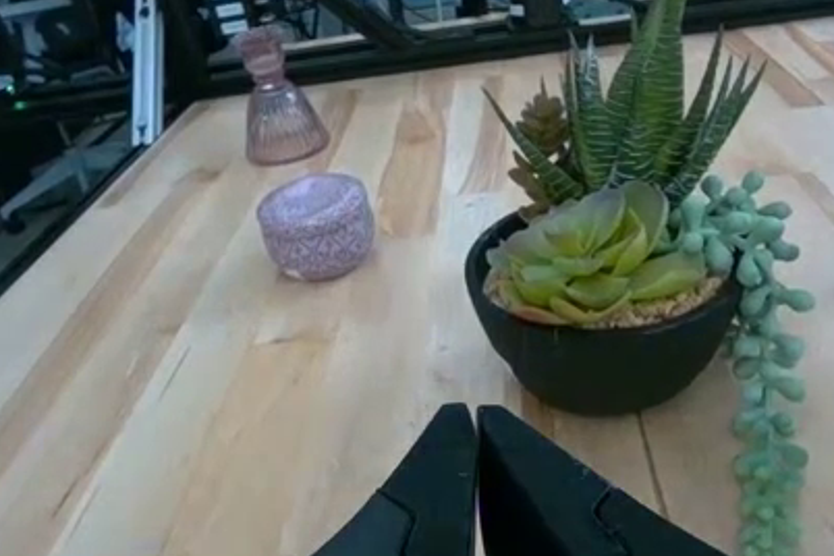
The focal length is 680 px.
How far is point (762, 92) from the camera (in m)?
0.492
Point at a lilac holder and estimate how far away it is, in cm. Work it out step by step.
Pixel: (316, 216)
Endpoints: (266, 242), (372, 212)
Size in pixels = sqrt((372 - 266)**2 + (242 - 212)**2) = 110 px
Real size ~ 5.9 cm
Distance from the camera = focal length * real size / size in pixels = 680 * 5.9 / 110 = 36.5 cm
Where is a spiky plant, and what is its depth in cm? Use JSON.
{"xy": [640, 140], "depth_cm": 24.3}
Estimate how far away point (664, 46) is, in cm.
23.8
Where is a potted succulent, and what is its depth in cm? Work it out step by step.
Pixel: (621, 276)
Endpoints: (482, 324), (796, 256)
Size in pixels = sqrt((796 - 482)**2 + (324 - 256)**2) = 321 px
Real size ~ 10.7 cm
Distance from the camera = focal length * real size / size in pixels = 680 * 10.7 / 321 = 22.7 cm
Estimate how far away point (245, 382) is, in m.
0.315
